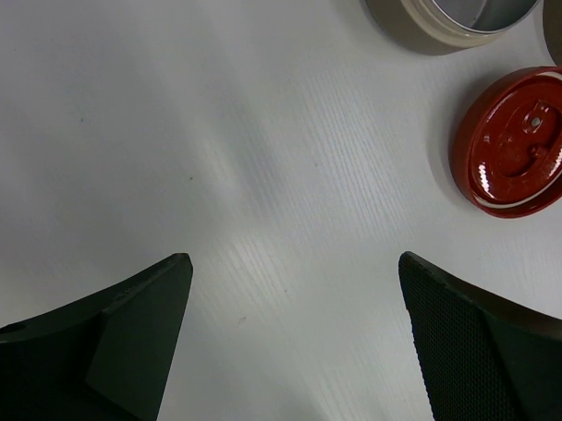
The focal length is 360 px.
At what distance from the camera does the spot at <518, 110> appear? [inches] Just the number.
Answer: 10.5
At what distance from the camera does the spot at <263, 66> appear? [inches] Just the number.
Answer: 9.3
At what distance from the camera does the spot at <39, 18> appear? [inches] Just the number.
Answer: 7.8
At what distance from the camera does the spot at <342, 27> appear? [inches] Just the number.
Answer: 9.6
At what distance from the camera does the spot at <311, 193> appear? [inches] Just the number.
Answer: 10.2
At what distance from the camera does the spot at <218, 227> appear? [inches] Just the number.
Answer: 9.6
